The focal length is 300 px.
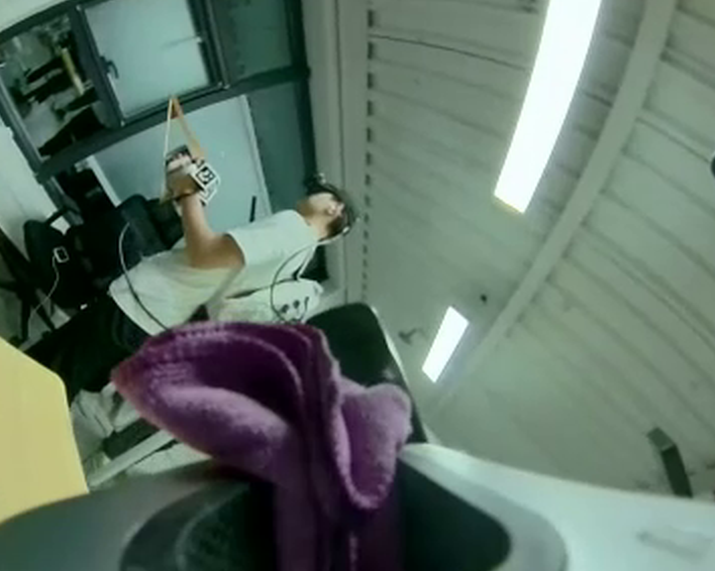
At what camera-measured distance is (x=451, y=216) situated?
84.49 inches

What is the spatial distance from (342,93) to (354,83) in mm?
116

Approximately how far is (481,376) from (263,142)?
280.6 cm

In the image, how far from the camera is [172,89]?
1.544 metres

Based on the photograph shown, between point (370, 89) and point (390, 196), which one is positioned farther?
point (390, 196)

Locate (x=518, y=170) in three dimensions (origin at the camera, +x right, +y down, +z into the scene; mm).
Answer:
(702, -502, 1220)

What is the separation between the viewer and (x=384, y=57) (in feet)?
5.905

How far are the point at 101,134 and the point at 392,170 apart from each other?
2077 mm

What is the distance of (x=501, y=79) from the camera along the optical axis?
134.6 centimetres

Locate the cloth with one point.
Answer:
(287,430)

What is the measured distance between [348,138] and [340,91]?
1.253ft

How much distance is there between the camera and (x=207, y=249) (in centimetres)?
74.2

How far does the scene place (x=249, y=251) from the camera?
76.3 centimetres

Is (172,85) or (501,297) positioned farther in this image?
(501,297)

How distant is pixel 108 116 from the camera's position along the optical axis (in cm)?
133.9

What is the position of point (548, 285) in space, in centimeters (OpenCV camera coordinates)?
(117.7, -0.9, 173.2)

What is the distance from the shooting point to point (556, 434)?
7.126ft

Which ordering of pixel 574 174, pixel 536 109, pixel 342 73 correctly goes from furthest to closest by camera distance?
pixel 342 73 → pixel 574 174 → pixel 536 109
